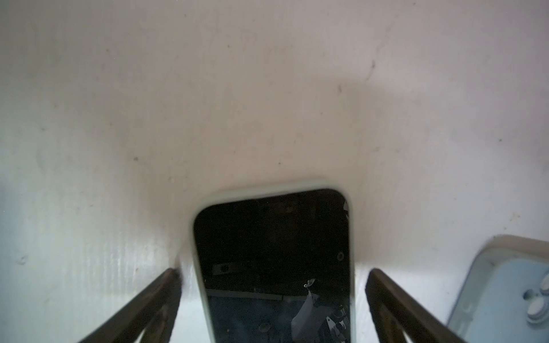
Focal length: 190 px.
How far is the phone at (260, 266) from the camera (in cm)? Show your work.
True size ≈ 7.6 cm
Endpoints: (197, 271), (352, 260)
Size in the image = √((352 − 197)² + (271 − 260)²) = 155 px
Distance from the camera = focal length × true size ÷ size in the image = 190 × 7.6 ÷ 155 = 9.3 cm
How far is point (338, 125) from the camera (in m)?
0.090
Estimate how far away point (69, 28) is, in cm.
7.3
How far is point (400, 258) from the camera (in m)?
0.107
